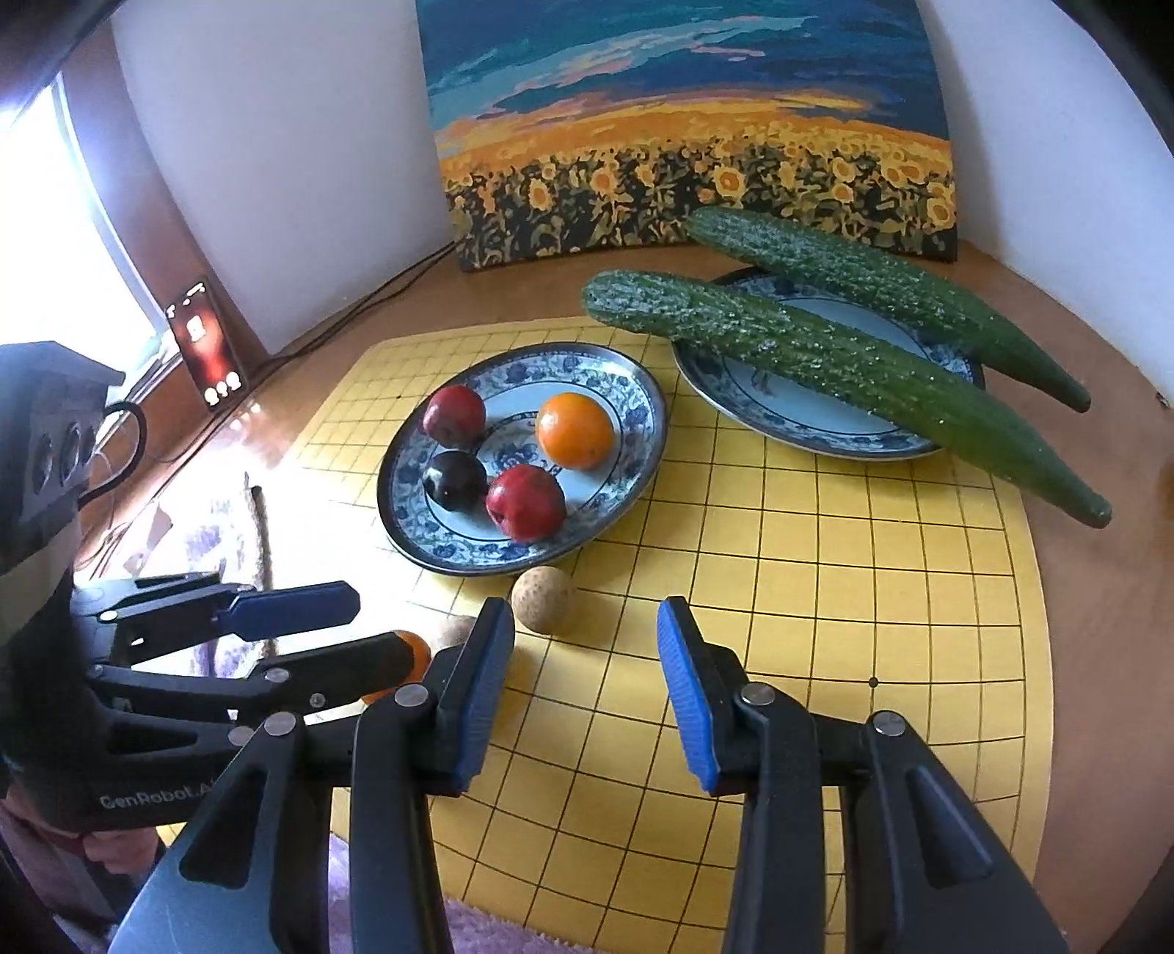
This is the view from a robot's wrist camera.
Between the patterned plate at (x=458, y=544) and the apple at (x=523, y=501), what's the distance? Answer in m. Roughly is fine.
~0.05 meters

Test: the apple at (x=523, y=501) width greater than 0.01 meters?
Yep.

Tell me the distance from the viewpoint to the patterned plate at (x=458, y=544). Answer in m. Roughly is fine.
It's roughly 0.19 meters from the lens.

